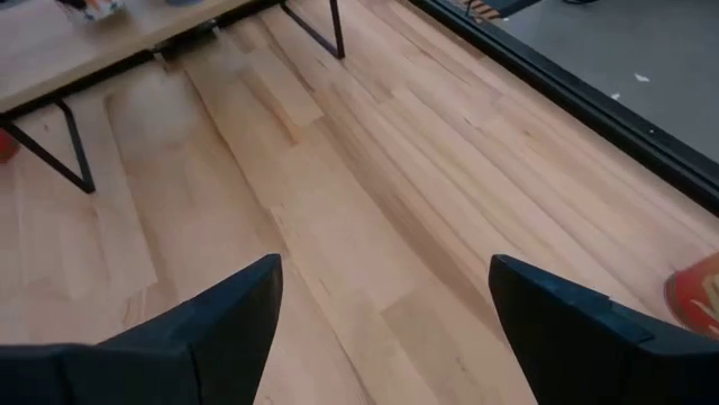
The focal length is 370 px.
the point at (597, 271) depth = 356 mm
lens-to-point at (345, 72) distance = 552 mm
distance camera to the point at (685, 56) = 1678 mm
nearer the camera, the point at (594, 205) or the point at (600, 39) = The point at (594, 205)
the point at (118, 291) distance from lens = 399 mm
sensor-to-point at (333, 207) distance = 427 mm
